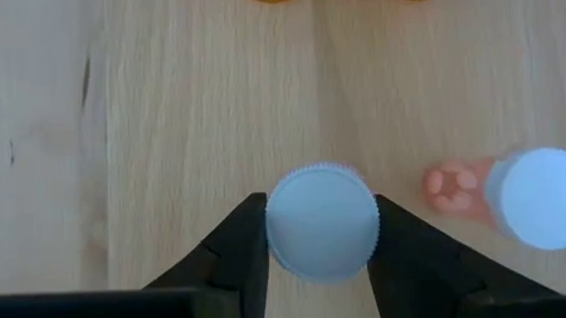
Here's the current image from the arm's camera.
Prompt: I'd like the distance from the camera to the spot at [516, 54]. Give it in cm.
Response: Roughly 17.0 centimetres from the viewpoint.

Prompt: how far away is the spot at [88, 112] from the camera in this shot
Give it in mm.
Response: Estimated at 209 millimetres.

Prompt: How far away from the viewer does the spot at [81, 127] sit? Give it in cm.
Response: The depth is 20.8 centimetres.

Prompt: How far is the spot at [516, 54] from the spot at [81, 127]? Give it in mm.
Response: About 208 millimetres apart.

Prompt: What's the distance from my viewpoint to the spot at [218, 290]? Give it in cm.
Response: Depth: 6.0 centimetres.

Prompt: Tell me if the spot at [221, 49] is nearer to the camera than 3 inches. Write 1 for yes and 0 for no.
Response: 0

